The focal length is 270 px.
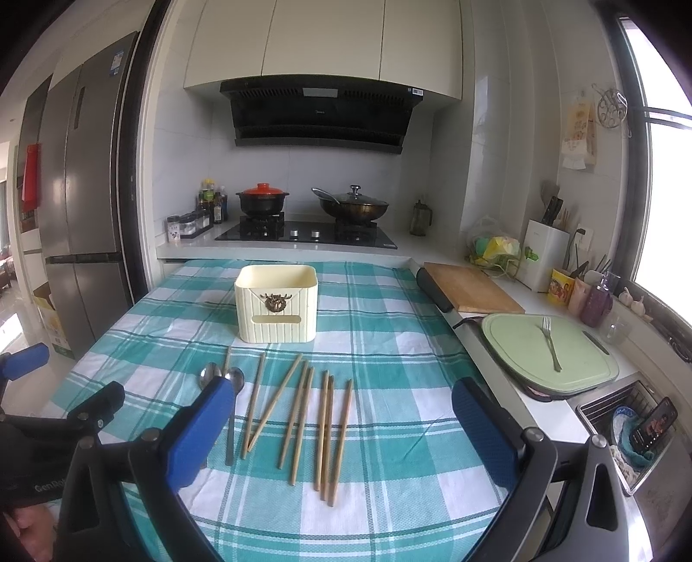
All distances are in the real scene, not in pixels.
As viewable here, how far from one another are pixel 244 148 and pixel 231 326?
1.155 m

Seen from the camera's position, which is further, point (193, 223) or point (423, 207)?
point (423, 207)

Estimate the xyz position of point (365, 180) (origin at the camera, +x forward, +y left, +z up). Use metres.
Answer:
(1.354, -0.130, 0.654)

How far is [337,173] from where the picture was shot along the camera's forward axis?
1.334m

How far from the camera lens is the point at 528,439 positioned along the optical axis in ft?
0.204

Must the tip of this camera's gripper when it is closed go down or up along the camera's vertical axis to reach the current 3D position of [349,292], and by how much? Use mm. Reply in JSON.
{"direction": "up", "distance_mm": 57}

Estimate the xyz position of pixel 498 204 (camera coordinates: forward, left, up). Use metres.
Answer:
(0.948, -0.673, 0.408)

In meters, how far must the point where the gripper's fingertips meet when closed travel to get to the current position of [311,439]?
0.262

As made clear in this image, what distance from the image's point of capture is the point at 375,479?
0.281 meters

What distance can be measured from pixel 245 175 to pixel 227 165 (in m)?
0.126

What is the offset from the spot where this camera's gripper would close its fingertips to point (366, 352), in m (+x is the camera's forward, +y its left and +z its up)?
(0.398, -0.048, -0.070)

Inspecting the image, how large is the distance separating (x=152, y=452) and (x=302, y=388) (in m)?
0.378

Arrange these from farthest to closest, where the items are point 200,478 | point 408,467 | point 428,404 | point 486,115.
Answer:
point 486,115 → point 428,404 → point 408,467 → point 200,478

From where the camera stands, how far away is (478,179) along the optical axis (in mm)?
907

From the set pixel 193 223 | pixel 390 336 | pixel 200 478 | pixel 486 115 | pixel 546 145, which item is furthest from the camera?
pixel 193 223

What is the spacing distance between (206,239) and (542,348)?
1182 millimetres

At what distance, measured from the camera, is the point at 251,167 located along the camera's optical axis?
1285mm

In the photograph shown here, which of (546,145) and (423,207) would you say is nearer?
(546,145)

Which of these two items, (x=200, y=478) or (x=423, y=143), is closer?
(x=200, y=478)

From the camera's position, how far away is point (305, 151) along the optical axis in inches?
50.05

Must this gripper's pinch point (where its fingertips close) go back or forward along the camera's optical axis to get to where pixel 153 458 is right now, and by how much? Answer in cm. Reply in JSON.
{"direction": "back", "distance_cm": 7.5}

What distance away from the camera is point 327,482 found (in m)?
0.272

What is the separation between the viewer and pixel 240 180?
130.9cm

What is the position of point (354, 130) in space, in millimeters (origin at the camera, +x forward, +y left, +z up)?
(1128, -62, 835)

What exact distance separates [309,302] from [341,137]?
106.9cm

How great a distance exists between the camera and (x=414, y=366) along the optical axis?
1.621 feet

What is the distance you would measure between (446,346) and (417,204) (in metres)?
0.978
